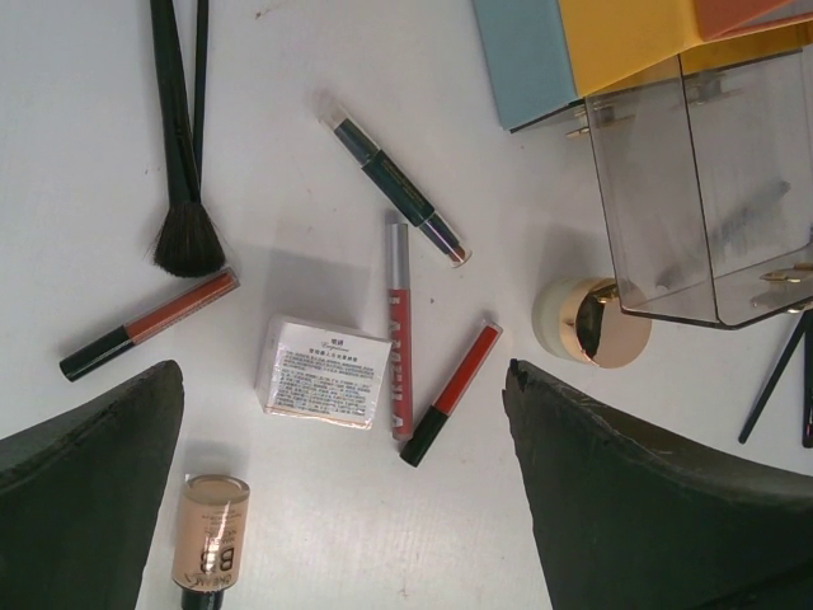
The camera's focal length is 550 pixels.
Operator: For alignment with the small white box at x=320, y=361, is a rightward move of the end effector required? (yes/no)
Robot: No.
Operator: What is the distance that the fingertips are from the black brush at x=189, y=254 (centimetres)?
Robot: About 17.4 cm.
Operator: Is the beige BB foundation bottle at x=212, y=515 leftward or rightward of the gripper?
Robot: I'd say left.
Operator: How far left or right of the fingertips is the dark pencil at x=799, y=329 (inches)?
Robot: Something like 13.9 in right.
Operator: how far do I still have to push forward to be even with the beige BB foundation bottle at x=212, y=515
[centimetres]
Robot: Approximately 1.7 cm.
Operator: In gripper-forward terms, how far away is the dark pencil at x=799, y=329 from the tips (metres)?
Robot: About 0.171 m, forward only.
